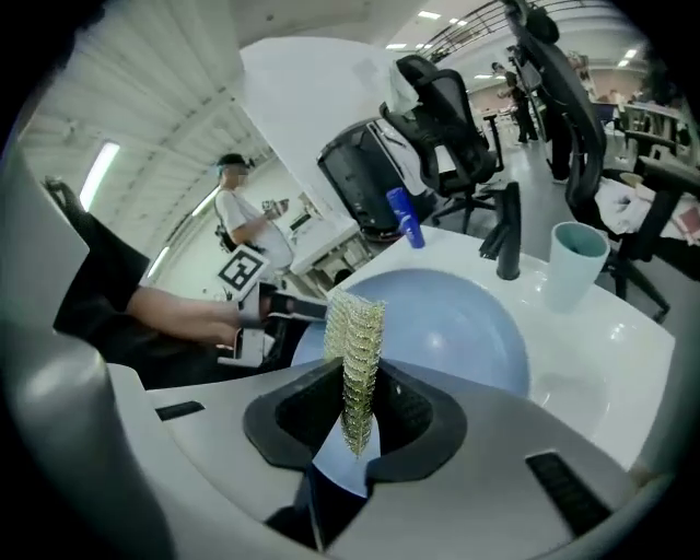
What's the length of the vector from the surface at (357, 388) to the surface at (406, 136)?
Straight line: 1243 mm.
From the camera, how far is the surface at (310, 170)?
Roughly 1442 mm from the viewpoint.
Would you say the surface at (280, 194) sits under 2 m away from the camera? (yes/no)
no
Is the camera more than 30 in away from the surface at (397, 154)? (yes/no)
yes
